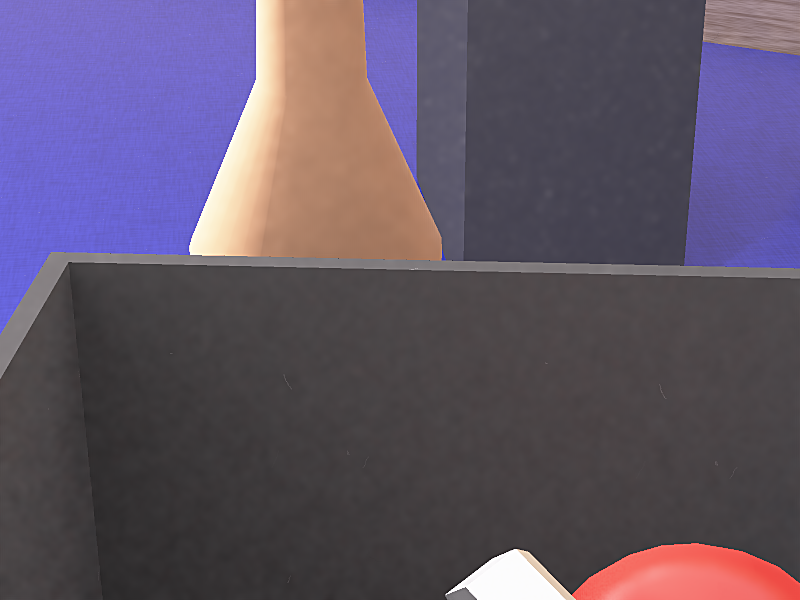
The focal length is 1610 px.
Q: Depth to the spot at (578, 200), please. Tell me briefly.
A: Around 89.3 inches.
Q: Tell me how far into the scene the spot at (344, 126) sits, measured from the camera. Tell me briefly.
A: Close to 17.8 inches.
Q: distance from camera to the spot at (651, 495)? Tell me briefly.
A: Estimated at 16.1 inches.
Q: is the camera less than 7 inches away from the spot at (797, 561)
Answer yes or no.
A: no
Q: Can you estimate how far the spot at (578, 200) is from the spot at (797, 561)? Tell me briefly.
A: Best guess: 73.6 inches.
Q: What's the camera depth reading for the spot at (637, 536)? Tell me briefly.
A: About 16.4 inches from the camera.
